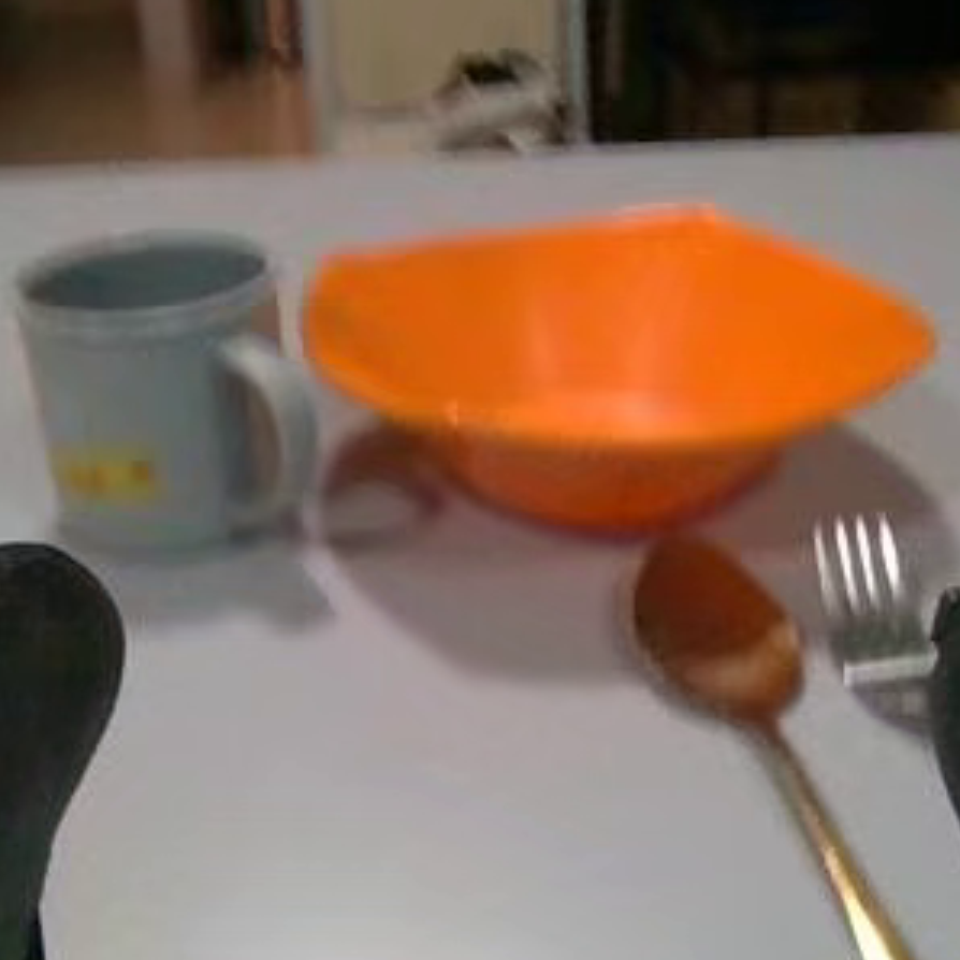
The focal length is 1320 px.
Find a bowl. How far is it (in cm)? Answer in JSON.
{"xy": [610, 368], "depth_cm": 47.5}
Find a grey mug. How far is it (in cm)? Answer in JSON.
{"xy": [172, 407], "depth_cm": 37.3}
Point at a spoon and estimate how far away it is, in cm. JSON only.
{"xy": [716, 633], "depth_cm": 34.1}
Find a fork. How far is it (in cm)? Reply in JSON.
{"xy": [881, 642], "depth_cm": 32.9}
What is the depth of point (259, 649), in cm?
35.7
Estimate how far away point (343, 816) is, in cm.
29.9
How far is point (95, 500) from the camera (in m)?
0.392
